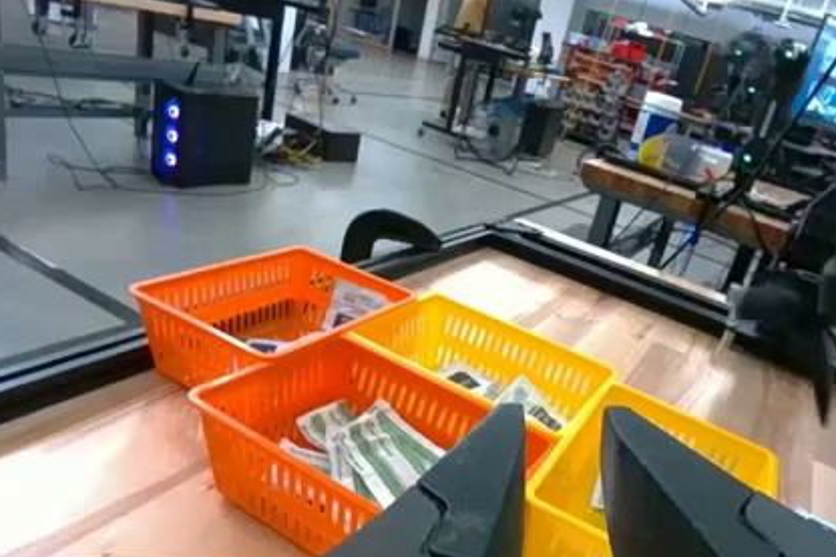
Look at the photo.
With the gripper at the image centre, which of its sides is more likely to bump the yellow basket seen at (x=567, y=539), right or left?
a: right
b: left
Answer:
a
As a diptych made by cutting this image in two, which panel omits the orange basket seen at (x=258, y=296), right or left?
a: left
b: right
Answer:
b
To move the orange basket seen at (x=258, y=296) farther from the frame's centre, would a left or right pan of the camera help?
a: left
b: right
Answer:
b
